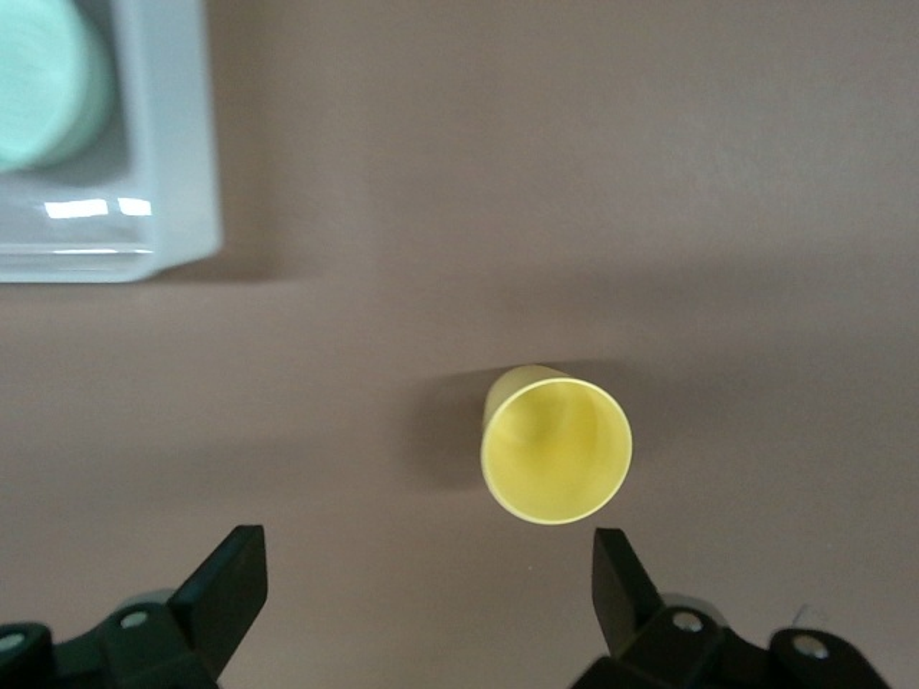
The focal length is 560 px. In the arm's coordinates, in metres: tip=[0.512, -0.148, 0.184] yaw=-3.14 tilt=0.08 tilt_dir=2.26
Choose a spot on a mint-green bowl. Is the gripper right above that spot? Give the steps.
Mint-green bowl: at (55, 65)
Going straight down, the gripper lands at: (432, 403)
Error right in the image: about -0.195 m
Error up in the image: about 0.196 m
Image right, in the arm's axes = (cos(yaw), sin(yaw)) = (cos(-3.14), sin(-3.14)) = (-1.000, -0.002)
Image up, in the arm's axes = (-sin(yaw), cos(yaw)) = (0.002, -1.000)
Move = error right * image right + error up * image up = -0.195 * (-1.000, -0.002) + 0.196 * (0.002, -1.000) = (0.195, -0.196) m
Goal = tip + move = (0.512, -0.148) + (0.195, -0.196) = (0.707, -0.344) m
Length of the move = sqrt(0.195^2 + (-0.196)^2) = 0.276 m
Lined up (within 0.02 m)? 0.276 >= 0.02, so no
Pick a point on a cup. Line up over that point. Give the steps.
Cup: at (556, 438)
Going straight down, the gripper lands at: (432, 403)
Error right in the image: about 0.078 m
Error up in the image: about -0.023 m
Image right, in the arm's axes = (cos(yaw), sin(yaw)) = (cos(-3.14), sin(-3.14)) = (-1.000, -0.002)
Image up, in the arm's axes = (-sin(yaw), cos(yaw)) = (0.002, -1.000)
Move = error right * image right + error up * image up = 0.078 * (-1.000, -0.002) + (-0.023) * (0.002, -1.000) = (-0.078, 0.023) m
Goal = tip + move = (0.512, -0.148) + (-0.078, 0.023) = (0.434, -0.125) m
Length of the move = sqrt((-0.078)^2 + 0.023^2) = 0.081 m
Lined up already (within 0.02 m)? 0.081 >= 0.02, so no
